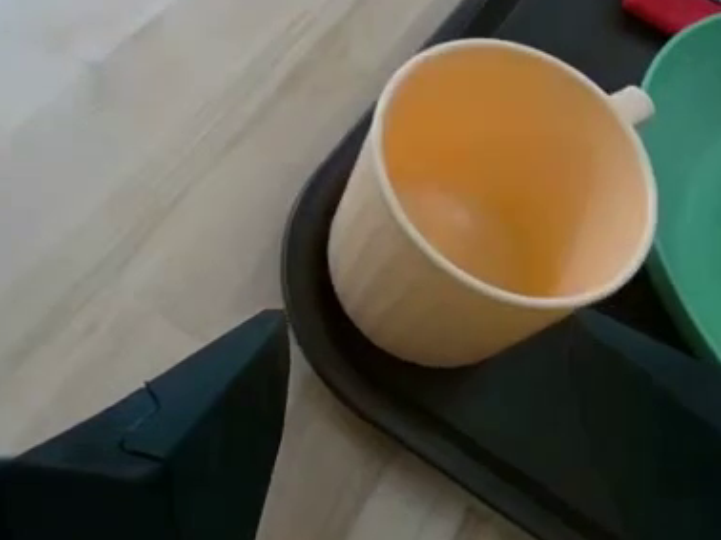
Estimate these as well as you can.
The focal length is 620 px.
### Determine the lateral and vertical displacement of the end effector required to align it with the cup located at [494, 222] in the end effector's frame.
right 3.4cm; down 2.3cm

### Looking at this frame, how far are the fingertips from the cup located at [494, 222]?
around 14.3cm

